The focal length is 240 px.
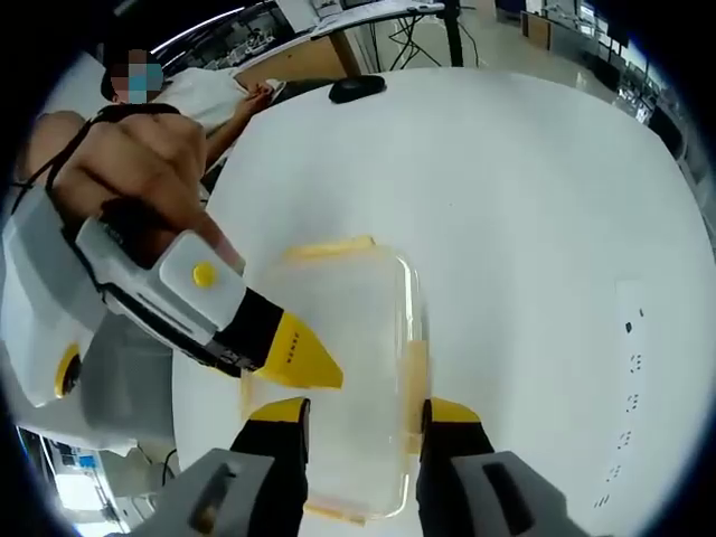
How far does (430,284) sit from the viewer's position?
0.197 meters

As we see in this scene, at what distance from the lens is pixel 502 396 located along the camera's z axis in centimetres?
15.1

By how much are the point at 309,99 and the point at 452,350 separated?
1.697 feet

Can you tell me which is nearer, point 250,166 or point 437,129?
point 437,129

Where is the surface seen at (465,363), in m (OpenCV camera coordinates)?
(0.085, 0.062, 0.170)

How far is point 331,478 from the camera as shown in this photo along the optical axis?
0.550 ft

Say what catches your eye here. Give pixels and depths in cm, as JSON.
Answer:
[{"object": "container", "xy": [352, 336], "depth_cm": 20.4}]

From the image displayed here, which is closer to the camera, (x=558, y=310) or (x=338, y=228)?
(x=558, y=310)

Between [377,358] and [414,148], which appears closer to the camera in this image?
[377,358]

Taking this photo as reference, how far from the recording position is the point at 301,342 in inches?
3.72

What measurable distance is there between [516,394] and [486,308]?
0.262 ft

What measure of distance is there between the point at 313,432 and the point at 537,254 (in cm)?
26.7

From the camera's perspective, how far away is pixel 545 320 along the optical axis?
156 mm

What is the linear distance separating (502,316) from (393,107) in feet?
1.072

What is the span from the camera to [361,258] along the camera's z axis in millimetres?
223

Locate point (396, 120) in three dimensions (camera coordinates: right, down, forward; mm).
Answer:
(52, -236, 272)

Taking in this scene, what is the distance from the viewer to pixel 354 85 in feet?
0.972

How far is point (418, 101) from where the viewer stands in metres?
0.276
